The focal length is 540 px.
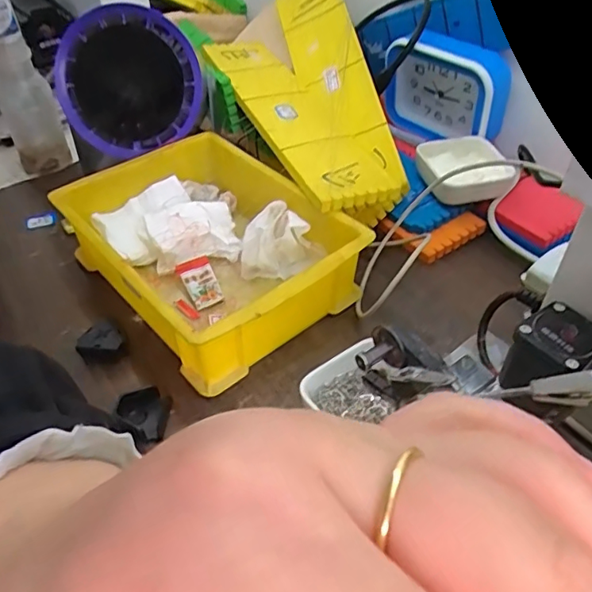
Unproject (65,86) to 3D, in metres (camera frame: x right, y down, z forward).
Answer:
(-0.244, -0.222, 0.572)

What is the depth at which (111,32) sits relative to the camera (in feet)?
1.830

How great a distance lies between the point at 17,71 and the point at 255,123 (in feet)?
0.905

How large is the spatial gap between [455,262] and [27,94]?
50.5 cm

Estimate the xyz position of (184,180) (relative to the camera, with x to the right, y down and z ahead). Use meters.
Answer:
(-0.117, -0.121, 0.566)

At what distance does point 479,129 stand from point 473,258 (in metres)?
0.148

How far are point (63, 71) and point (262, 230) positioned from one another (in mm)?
285

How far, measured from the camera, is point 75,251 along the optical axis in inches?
20.99

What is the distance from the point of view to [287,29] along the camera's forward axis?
68.5 centimetres

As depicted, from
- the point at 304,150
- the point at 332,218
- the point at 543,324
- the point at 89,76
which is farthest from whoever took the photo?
the point at 89,76

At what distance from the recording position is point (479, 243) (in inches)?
21.30

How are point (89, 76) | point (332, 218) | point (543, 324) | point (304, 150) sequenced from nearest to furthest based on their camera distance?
point (543, 324), point (332, 218), point (304, 150), point (89, 76)

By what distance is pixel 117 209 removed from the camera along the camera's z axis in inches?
21.25

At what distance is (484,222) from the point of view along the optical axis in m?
0.546

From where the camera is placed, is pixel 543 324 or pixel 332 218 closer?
pixel 543 324

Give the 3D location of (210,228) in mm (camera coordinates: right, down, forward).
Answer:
(-79, -62, 497)

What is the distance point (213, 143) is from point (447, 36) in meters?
0.286

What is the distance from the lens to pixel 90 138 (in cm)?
57.9

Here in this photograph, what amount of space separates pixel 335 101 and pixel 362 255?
0.626 feet

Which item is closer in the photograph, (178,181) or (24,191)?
(178,181)

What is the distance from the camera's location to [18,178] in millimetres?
646

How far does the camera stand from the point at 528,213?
1.818 ft

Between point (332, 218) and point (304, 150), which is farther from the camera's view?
point (304, 150)
